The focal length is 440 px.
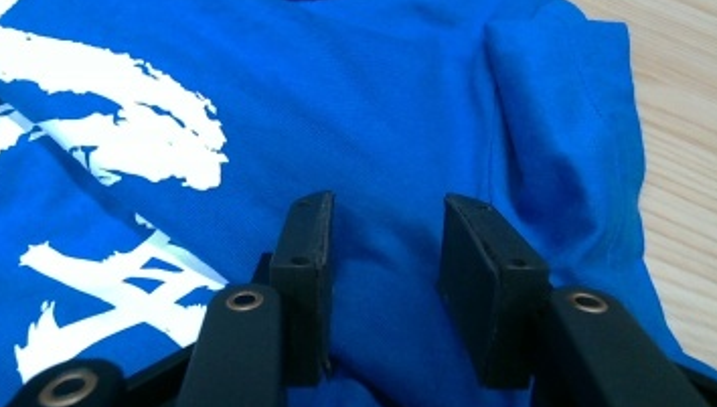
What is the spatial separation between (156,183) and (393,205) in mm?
53

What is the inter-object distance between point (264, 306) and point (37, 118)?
0.074 metres

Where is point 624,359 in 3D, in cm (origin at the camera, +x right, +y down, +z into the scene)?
(3.3, 2.0, 5.6)

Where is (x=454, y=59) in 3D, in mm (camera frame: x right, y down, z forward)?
(31, -46, 140)

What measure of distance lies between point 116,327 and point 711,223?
0.514ft

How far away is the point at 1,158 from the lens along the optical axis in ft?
0.320

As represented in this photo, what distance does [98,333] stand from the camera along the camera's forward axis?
0.275ft

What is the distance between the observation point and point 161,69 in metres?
0.110

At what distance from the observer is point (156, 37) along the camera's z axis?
11.9cm

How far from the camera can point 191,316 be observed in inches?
3.44

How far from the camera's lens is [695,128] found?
147 mm

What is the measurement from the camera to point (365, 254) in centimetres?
9.6

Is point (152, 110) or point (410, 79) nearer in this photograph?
point (152, 110)

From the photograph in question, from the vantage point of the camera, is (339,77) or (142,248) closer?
(142,248)

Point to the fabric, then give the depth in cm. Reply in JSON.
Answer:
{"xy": [225, 69], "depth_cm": 11.7}

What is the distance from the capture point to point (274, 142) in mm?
105

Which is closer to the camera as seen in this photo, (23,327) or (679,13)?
(23,327)
